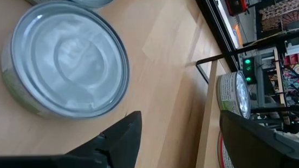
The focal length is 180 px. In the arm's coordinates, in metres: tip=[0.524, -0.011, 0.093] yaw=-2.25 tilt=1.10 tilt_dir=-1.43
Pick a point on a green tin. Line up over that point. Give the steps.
Green tin: pixel (65, 61)
Going straight down, the gripper lands at: (94, 130)
Offset right in the image: about -0.048 m
Offset up in the image: about 0.039 m
Image right, in the arm's axes = (cos(yaw), sin(yaw)) = (cos(-2.25), sin(-2.25)) = (-0.628, -0.778)
Image up, in the arm's axes = (-sin(yaw), cos(yaw)) = (0.778, -0.628)
Move = offset right * image right + offset up * image up = -0.048 * (-0.628, -0.778) + 0.039 * (0.778, -0.628) = (0.060, 0.013) m
New position = tip + move = (0.524, -0.011) + (0.060, 0.013) = (0.584, 0.002) m
Distance to move = sqrt(0.060^2 + 0.013^2) = 0.061 m
Lined up already (within 0.02 m)? 0.061 >= 0.02, so no
